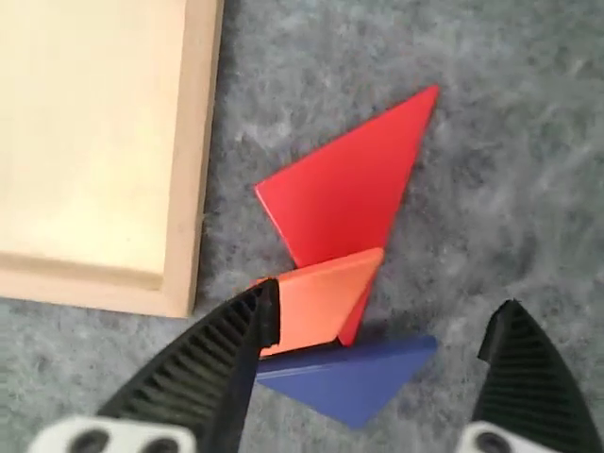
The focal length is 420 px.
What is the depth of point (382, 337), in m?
0.16
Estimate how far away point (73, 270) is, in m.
0.15
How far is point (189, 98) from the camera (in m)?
0.14
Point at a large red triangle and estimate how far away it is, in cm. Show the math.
Pixel: (332, 203)
Endpoints: (344, 135), (392, 221)
Size in pixels = √((392 − 344)² + (221 − 135)²) = 98 px
True size ≈ 3.4 cm
Depth = focal length × true size / size in pixels = 420 × 3.4 / 98 = 14.6 cm
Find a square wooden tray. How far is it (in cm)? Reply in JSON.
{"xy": [108, 80], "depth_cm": 14.3}
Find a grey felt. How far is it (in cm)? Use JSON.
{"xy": [500, 219], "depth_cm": 15.1}
